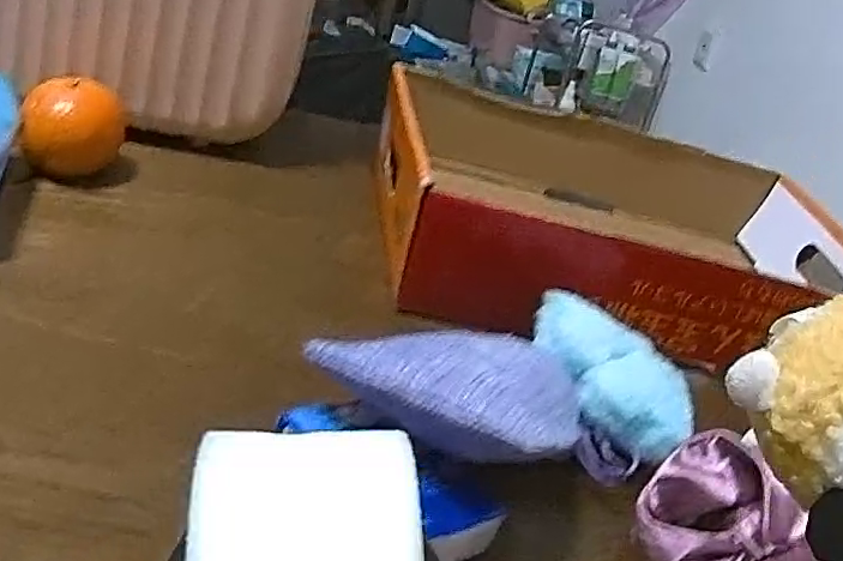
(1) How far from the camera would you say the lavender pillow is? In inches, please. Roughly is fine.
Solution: Around 12 inches
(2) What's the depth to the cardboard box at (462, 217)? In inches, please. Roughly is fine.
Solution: Around 17 inches
